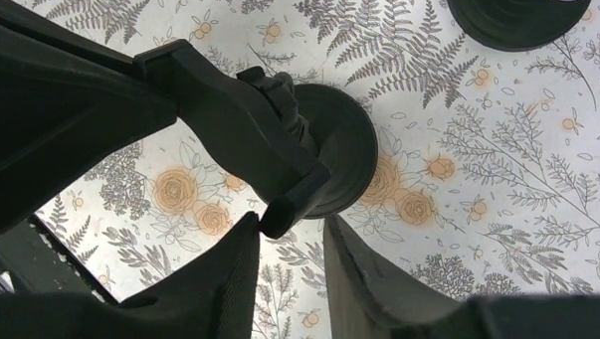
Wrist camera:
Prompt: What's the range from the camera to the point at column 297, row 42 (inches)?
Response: 14.5 in

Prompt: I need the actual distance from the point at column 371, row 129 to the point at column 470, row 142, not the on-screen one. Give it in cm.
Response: 8.2 cm

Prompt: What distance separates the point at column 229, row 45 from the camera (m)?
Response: 0.374 m

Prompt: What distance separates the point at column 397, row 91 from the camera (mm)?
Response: 359 mm

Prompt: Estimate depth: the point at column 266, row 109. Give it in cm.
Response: 14.5 cm

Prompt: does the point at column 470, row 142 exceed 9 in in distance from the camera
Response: yep

